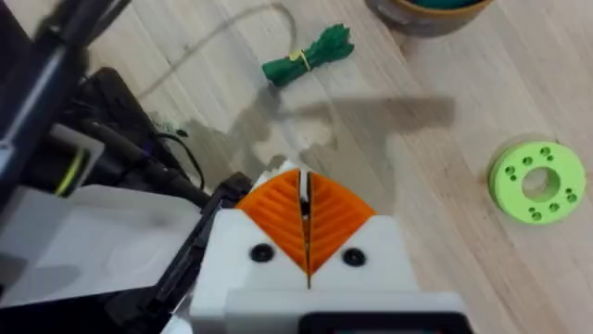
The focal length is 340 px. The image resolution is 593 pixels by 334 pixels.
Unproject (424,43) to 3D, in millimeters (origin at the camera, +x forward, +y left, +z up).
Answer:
(363, -133, 127)

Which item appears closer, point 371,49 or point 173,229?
point 173,229

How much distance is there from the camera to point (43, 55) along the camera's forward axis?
0.096m

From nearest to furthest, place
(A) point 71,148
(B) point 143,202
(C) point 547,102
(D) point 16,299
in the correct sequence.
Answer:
(A) point 71,148, (D) point 16,299, (B) point 143,202, (C) point 547,102

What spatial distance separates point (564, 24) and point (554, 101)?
7.8cm

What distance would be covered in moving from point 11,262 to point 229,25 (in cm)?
31.6

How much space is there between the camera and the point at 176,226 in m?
0.202

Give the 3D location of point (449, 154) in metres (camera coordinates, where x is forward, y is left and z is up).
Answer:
(0.378, -0.166, 0.008)

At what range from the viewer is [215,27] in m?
0.383

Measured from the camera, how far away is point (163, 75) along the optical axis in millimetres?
398

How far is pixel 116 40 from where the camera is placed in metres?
0.398

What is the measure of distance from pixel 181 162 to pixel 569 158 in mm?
426

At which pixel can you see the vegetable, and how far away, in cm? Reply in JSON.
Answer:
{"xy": [310, 56], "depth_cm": 35.8}

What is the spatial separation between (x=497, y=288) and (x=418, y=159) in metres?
0.180

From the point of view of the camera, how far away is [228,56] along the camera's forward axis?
0.387 metres

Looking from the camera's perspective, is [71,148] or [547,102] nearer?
[71,148]

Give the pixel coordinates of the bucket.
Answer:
(418,22)

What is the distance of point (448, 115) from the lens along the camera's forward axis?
14.63 inches

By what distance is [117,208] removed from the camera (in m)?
0.162
